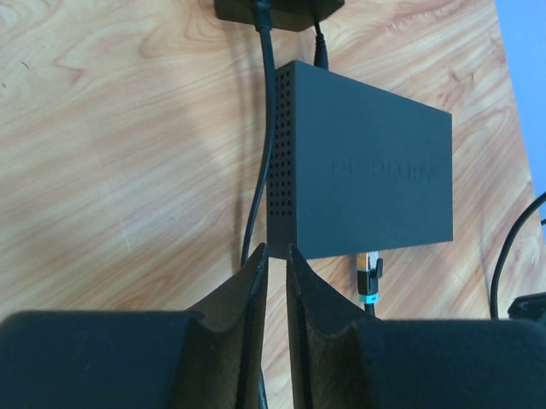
Which is closest to the camera between the spot at (117, 40) and the spot at (432, 272)? Answer: The spot at (117, 40).
Of the spot at (408, 381) and the spot at (165, 50), which sits deeper in the scene? Answer: The spot at (165, 50).
Distance of the spot at (207, 99) from the lens? Answer: 161 millimetres.
I'd like to know which is nearer the camera: the spot at (203, 151) or the spot at (113, 131). Answer: The spot at (113, 131).
Between the spot at (408, 381) and the spot at (207, 99), what's the distance? Answer: 155 millimetres.
